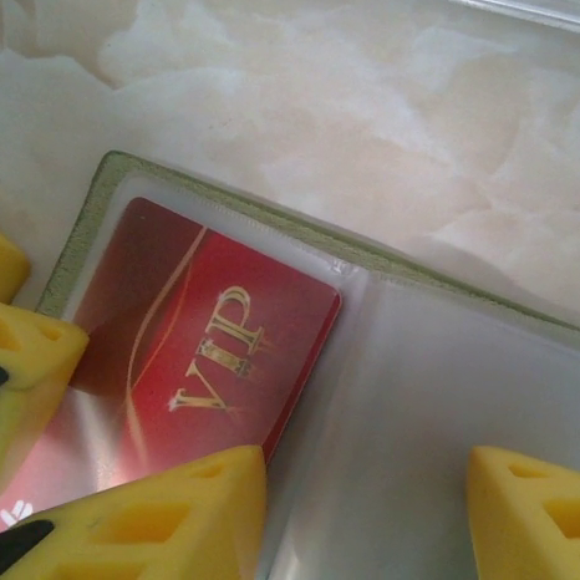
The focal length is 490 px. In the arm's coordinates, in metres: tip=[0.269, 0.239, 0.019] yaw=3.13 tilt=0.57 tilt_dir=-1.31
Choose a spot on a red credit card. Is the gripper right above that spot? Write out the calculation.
Red credit card: at (207, 330)
Going straight down, the gripper lands at: (372, 462)
Offset right in the image ≈ -0.033 m
Offset up in the image ≈ 0.028 m
Image right, in the arm's axes = (cos(yaw), sin(yaw)) = (cos(3.13), sin(3.13)) = (-1.000, 0.012)
Image up, in the arm's axes = (-sin(yaw), cos(yaw)) = (-0.012, -1.000)
Move = offset right · image right + offset up · image up = -0.033 · (-1.000, 0.012) + 0.028 · (-0.012, -1.000) = (0.033, -0.028) m
Target = tip + move = (0.269, 0.239) + (0.033, -0.028) = (0.302, 0.211) m
Length of the move = √(0.033² + (-0.028)²) = 0.043 m
Lined up (within 0.02 m)? 0.043 ≥ 0.02, so no
